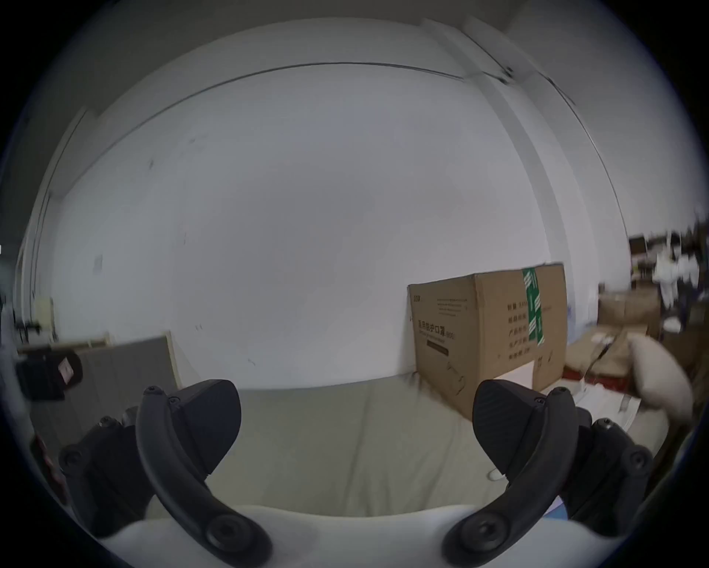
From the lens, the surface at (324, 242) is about 113.1 cm away.
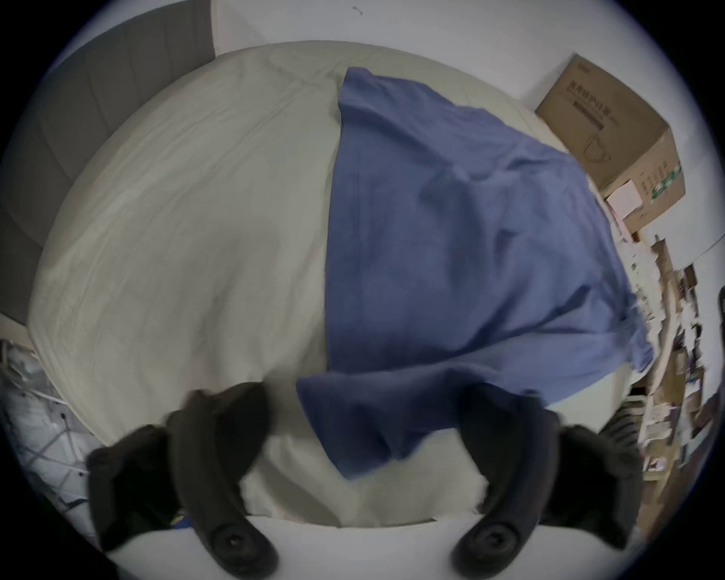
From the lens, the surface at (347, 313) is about 11.9 cm away.
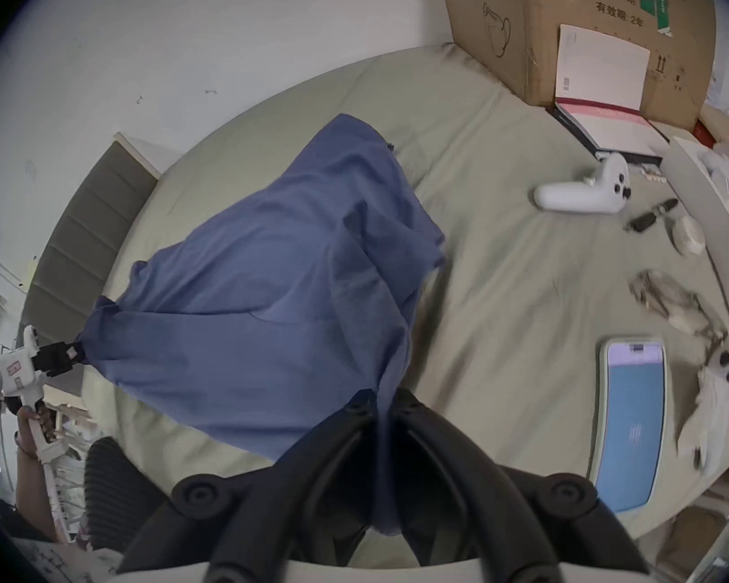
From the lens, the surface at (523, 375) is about 16.5 cm away.
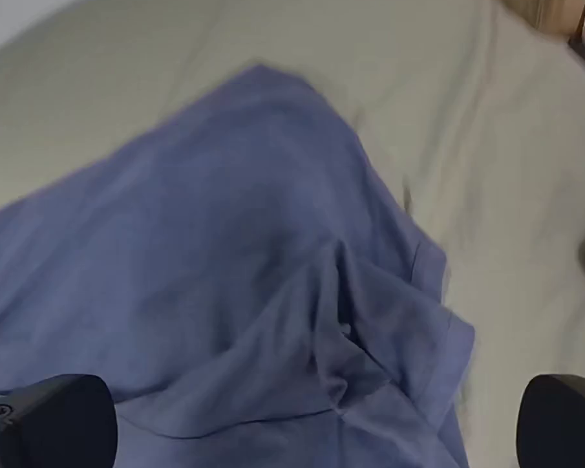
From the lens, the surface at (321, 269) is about 20.6 cm away.
